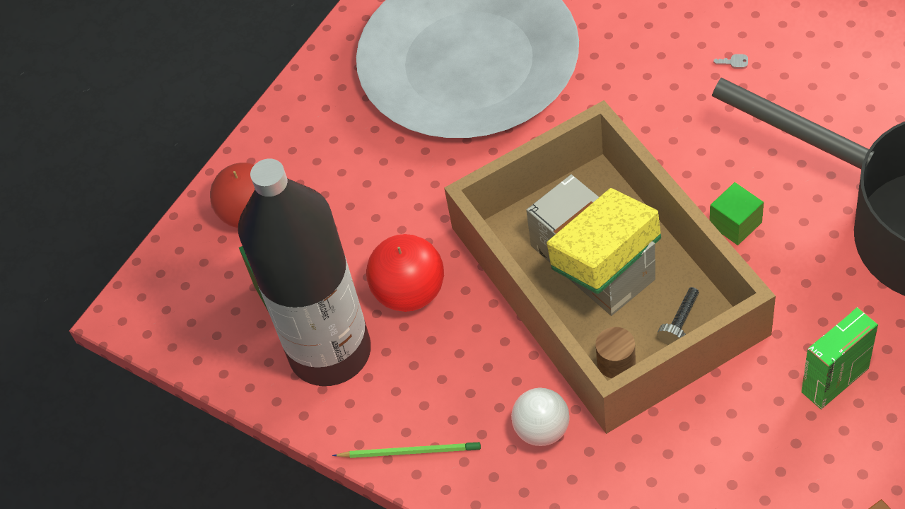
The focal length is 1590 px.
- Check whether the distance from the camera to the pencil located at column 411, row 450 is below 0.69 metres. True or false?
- false
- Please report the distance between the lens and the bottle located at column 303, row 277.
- 1.47 metres
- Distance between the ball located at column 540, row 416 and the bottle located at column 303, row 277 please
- 0.27 metres
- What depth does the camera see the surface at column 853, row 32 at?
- 1.81 metres
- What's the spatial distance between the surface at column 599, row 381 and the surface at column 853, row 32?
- 0.57 metres
